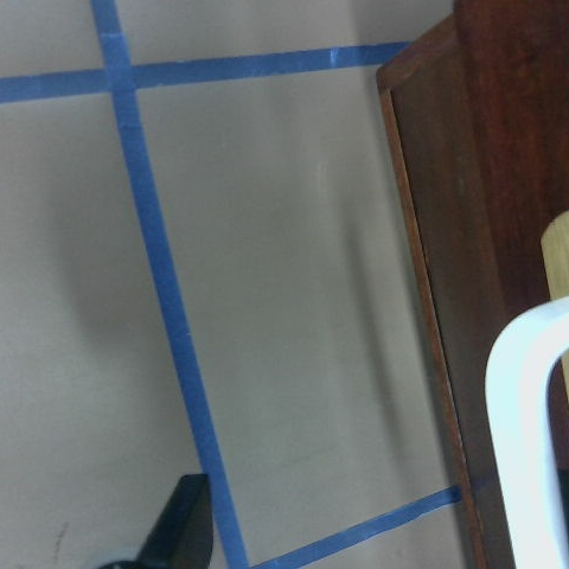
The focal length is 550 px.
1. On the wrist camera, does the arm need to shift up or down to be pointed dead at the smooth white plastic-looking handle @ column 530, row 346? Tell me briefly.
Camera frame says up.
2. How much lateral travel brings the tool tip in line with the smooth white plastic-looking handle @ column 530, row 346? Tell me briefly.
36 mm right to line up with the smooth white plastic-looking handle @ column 530, row 346.
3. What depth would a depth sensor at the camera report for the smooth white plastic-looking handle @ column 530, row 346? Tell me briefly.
133 mm or so.
